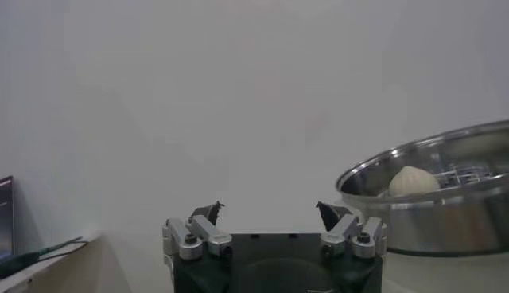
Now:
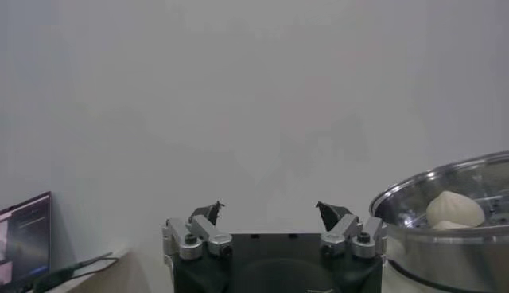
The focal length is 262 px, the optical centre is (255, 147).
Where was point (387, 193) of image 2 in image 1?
[354, 170]
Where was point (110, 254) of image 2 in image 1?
[80, 238]
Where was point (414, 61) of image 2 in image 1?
[384, 44]
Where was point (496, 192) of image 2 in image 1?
[452, 167]
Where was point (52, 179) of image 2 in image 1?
[13, 162]
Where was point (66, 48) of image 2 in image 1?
[22, 20]
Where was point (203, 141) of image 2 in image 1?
[176, 121]
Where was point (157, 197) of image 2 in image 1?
[129, 179]
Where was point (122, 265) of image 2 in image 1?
[93, 248]
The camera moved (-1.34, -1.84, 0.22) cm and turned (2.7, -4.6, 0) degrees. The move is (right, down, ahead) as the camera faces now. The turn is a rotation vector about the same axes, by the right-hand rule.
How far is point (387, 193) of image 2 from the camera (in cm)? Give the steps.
In image 1: (354, 170)
Lens distortion: small
Without the rotation = (354, 170) rotated by (-2.7, 4.6, 0) degrees = (379, 184)
Parallax in y = 184 − 193 = -9 px, too small to triangulate
Depth ≈ 46.4 cm
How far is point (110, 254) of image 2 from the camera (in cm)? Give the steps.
In image 1: (80, 238)
Lens distortion: small
Without the rotation = (80, 238) rotated by (-2.7, 4.6, 0) degrees = (106, 247)
Parallax in y = 247 − 254 = -7 px, too small to triangulate
Depth ≈ 73.8 cm
